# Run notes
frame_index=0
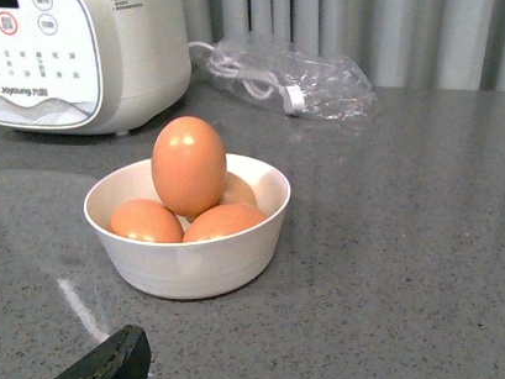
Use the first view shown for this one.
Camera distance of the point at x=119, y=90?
approx. 47.5 cm

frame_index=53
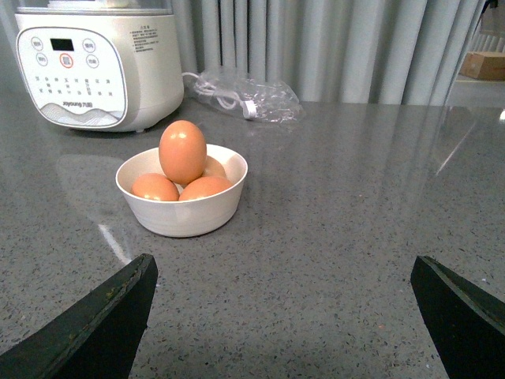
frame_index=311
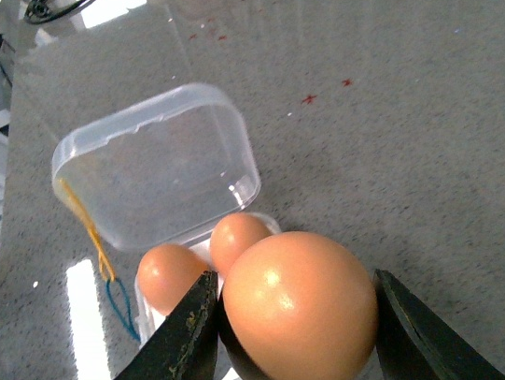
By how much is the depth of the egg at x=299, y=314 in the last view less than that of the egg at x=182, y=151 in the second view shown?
19.2 cm

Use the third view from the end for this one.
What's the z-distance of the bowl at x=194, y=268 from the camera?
approx. 25.6 cm

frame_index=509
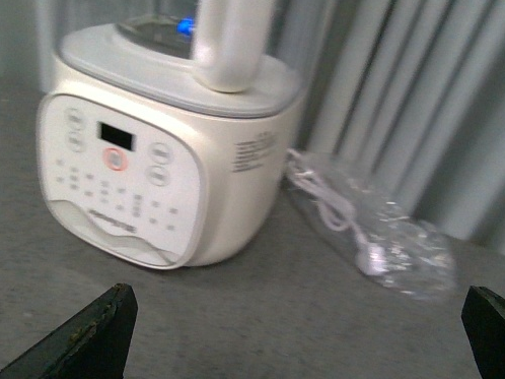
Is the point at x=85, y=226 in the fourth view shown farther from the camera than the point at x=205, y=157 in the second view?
yes

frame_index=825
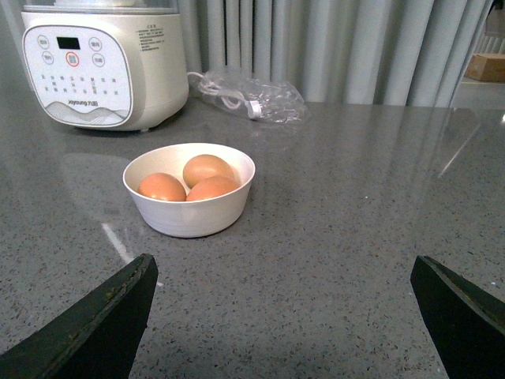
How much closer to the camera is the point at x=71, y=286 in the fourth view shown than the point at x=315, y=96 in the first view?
21.9 cm

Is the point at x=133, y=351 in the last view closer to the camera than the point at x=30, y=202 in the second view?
yes

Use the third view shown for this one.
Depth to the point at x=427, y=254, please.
approx. 24.8 cm

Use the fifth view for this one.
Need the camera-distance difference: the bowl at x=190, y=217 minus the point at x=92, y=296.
approx. 17.5 cm

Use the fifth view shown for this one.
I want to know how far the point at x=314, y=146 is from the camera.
approx. 46.4 cm

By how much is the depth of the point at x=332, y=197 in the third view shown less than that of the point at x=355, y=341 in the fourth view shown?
6.3 cm

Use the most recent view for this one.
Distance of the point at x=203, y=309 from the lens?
approx. 21.3 cm

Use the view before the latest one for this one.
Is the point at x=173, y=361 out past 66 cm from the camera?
no

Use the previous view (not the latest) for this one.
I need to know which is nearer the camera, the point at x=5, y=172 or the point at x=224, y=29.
the point at x=224, y=29

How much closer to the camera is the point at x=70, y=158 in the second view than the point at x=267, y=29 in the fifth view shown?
20.3 cm

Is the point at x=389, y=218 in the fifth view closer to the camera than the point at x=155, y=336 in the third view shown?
no

